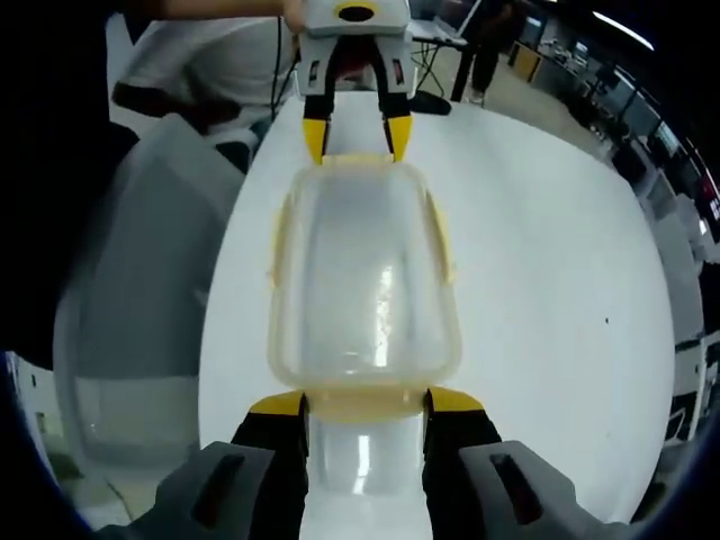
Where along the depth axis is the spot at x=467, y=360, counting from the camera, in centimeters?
22.3
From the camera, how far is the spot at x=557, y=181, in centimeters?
33.5
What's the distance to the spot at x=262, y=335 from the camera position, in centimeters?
23.0
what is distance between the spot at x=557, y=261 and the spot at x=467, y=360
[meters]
0.216
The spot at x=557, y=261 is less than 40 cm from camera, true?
yes
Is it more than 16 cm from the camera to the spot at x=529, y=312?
yes
